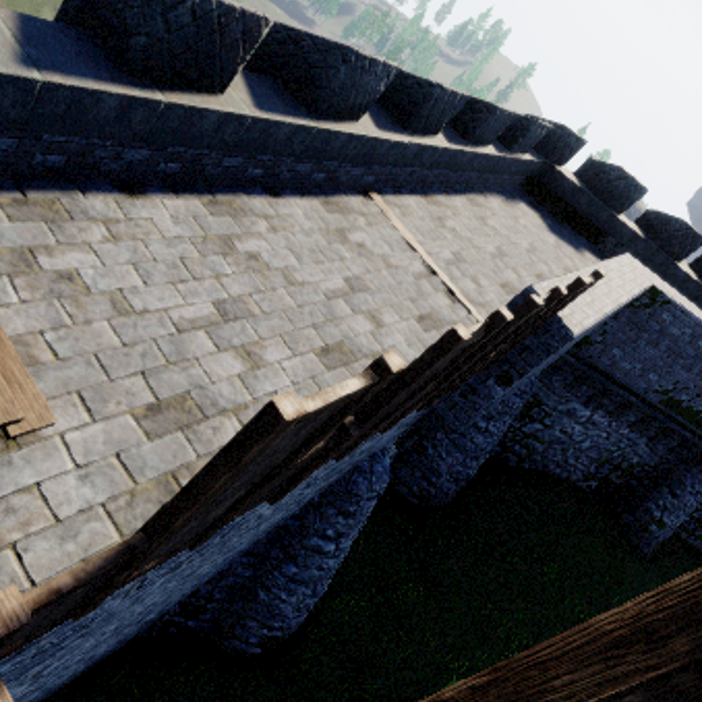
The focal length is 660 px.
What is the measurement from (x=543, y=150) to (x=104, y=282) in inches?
608

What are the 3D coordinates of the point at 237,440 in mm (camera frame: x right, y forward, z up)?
(-526, 2996, -397)

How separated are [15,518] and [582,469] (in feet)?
69.2

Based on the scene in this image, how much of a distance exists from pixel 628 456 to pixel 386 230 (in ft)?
49.8

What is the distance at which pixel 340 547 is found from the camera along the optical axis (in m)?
12.1

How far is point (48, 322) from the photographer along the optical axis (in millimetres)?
4899

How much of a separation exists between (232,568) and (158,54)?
8.95 m

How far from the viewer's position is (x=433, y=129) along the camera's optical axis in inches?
464

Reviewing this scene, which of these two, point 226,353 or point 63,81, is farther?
point 226,353

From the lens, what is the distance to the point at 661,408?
19.8 metres

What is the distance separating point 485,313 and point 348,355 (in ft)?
14.0

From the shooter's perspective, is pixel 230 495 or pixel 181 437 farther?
pixel 181 437

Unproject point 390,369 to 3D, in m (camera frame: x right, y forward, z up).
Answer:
(0.20, 3.69, -0.09)

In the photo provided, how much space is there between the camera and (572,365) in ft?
61.0

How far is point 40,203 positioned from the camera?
567 cm

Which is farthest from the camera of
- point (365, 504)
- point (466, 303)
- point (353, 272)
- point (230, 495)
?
point (365, 504)

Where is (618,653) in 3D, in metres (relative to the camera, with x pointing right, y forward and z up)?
(0.43, 1.14, -0.49)

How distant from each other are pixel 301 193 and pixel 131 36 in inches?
152

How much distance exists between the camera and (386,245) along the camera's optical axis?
10.2m

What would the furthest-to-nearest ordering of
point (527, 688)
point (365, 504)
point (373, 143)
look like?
1. point (365, 504)
2. point (373, 143)
3. point (527, 688)

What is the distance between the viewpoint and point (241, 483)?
388cm

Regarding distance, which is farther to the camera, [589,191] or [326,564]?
[589,191]

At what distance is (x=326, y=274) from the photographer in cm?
833
